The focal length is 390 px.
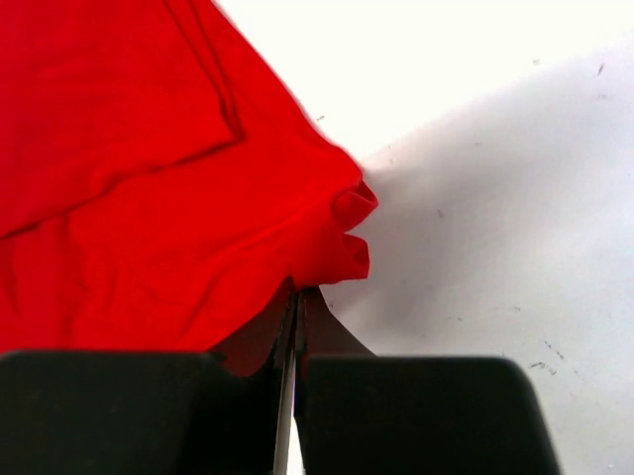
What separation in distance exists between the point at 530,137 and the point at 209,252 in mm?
168

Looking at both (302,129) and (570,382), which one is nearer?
(302,129)

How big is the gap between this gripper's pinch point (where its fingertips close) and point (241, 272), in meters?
0.074

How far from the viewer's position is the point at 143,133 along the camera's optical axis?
0.631ft

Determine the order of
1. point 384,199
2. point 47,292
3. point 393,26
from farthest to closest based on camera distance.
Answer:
1. point 47,292
2. point 384,199
3. point 393,26

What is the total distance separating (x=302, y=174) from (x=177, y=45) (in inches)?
3.26

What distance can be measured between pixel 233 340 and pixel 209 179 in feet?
0.428

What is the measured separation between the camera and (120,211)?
0.210 m

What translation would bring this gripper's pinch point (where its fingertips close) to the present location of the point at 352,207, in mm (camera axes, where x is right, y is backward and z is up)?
(23, -37, 34)

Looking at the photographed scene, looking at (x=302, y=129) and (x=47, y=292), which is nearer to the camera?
(x=302, y=129)

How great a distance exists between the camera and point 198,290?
221 mm

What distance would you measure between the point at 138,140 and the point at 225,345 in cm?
15.1

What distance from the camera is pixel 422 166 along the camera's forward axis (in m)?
0.182

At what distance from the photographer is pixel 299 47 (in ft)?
0.565

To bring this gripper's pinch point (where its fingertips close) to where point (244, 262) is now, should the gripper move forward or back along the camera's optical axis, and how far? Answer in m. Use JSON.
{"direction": "forward", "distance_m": 0.062}

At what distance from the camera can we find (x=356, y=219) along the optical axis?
7.50 inches

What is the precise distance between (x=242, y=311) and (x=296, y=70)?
130 millimetres

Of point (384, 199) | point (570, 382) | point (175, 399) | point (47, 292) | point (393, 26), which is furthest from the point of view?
point (47, 292)

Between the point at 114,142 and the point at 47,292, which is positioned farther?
the point at 47,292

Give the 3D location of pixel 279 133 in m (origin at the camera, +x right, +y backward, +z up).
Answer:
(-0.018, -0.186, 0.053)

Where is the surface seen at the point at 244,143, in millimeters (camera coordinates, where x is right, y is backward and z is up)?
(-36, -190, 49)

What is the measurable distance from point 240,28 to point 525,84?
12.8cm

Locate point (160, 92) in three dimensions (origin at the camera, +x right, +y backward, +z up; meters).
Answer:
(-0.075, -0.186, 0.073)

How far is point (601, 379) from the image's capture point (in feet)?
0.681

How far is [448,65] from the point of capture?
0.167m

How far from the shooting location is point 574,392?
21.2cm

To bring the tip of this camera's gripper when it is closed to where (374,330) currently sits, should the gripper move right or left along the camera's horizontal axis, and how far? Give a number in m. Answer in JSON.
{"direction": "right", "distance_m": 0.038}
